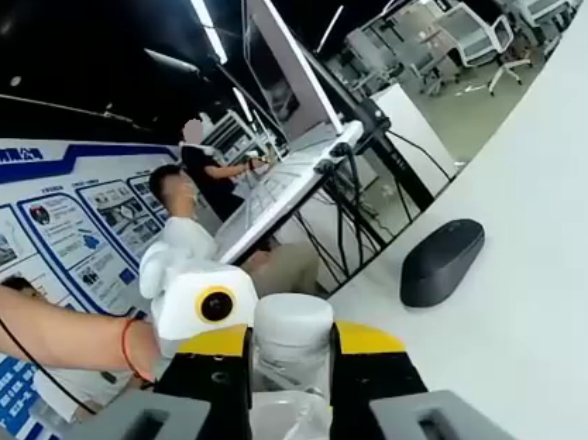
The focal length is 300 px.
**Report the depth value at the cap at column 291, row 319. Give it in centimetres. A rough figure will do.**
11 cm

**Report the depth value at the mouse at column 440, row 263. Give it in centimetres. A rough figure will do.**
23 cm

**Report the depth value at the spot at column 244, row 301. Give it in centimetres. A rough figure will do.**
19 cm

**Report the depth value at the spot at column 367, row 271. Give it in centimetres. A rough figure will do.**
36 cm

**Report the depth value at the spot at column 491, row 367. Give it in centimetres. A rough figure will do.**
14 cm

